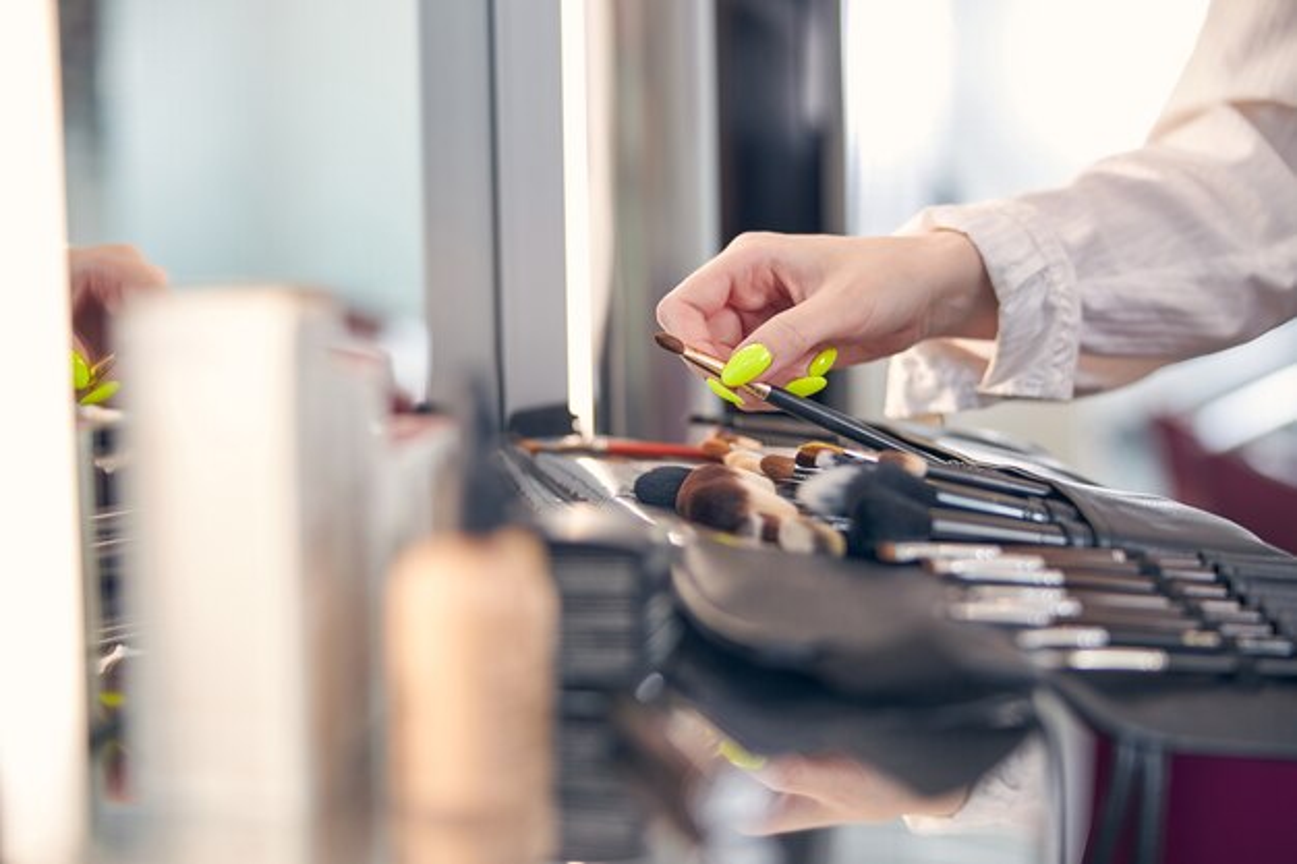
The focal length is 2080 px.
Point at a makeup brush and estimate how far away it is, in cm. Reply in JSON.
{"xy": [794, 402], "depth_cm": 76.4}
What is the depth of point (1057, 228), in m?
0.915
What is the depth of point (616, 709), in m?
0.566
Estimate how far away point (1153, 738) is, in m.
0.559
